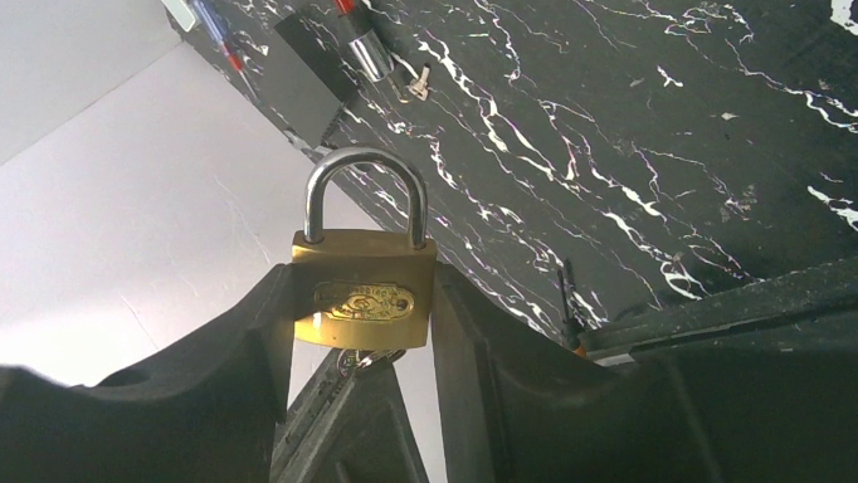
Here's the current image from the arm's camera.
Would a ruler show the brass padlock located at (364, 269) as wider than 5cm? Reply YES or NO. NO
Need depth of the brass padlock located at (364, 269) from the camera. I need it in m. 0.137m
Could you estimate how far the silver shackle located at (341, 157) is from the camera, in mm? 139mm
